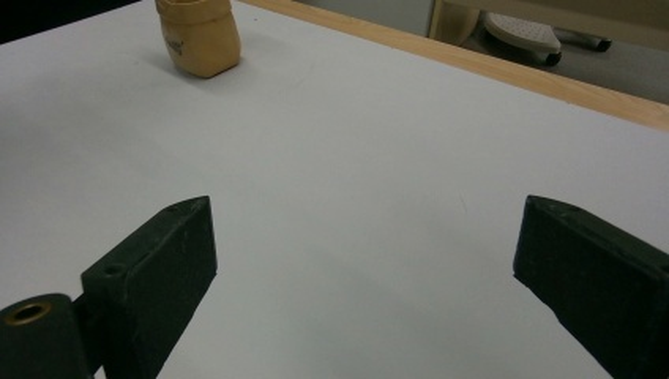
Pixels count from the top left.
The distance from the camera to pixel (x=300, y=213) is 24 cm.
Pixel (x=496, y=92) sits 35 cm from the camera.
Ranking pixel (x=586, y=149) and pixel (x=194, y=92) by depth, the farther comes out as pixel (x=194, y=92).
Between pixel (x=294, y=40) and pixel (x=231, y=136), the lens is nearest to pixel (x=231, y=136).
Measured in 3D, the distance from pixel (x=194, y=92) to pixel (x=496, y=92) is 31 cm.
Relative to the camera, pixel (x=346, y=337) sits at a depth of 18 cm.
